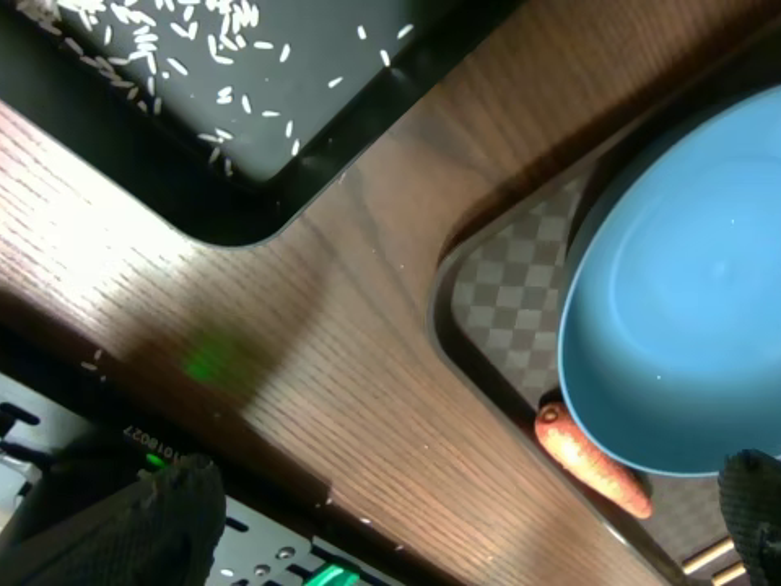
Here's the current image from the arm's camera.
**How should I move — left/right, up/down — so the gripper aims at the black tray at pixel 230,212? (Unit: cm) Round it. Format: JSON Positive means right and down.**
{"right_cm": -9, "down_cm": -1}

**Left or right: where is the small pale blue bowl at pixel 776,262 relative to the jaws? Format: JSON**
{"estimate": "right"}

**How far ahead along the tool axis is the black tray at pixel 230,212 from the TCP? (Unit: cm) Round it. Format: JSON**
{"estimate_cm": 12}

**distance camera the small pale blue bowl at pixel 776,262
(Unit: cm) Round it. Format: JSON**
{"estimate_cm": 27}

